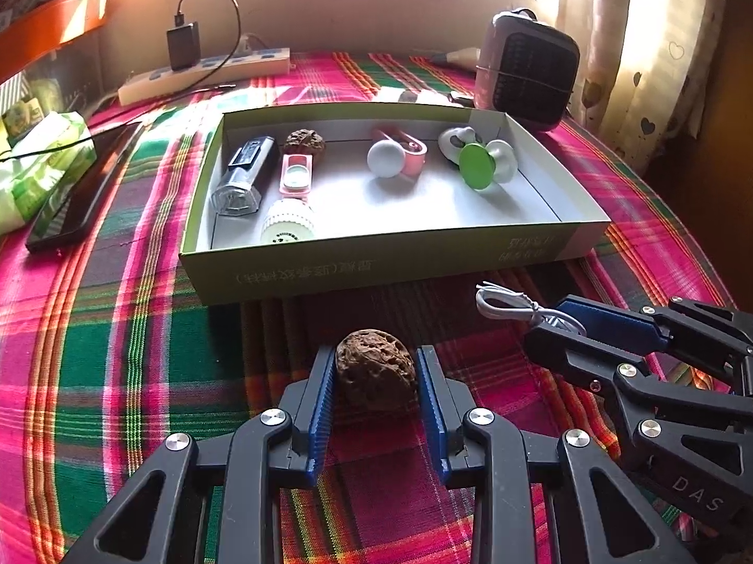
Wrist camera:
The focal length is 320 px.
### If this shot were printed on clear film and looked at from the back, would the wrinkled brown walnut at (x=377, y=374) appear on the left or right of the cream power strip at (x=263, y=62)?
Left

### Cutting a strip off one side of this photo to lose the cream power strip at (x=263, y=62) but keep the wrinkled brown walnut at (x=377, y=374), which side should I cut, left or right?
Left

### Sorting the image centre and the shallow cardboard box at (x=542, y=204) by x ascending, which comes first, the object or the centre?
The centre

